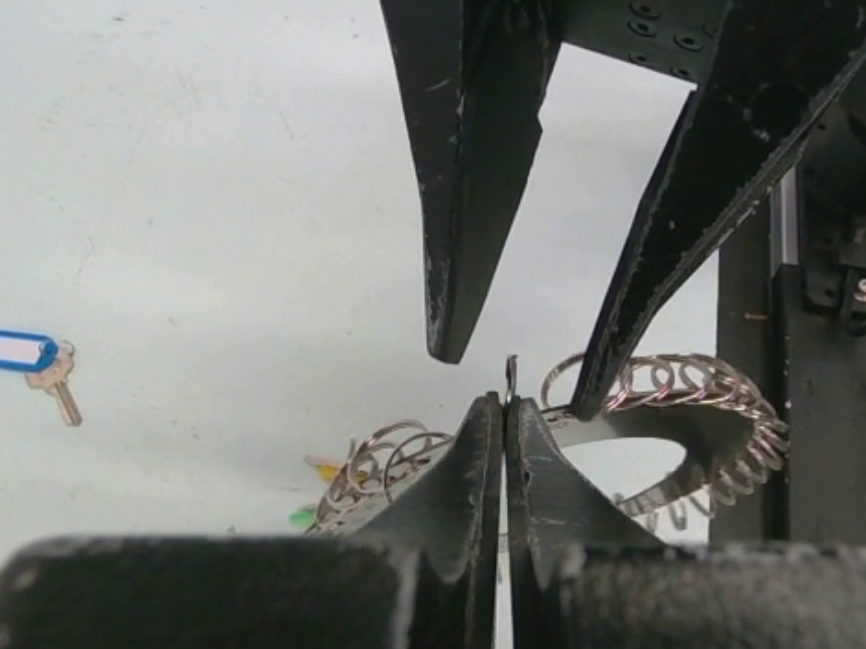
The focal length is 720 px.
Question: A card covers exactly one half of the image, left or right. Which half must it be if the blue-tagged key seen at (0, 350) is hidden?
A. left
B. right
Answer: A

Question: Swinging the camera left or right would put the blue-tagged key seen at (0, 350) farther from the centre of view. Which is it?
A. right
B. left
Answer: A

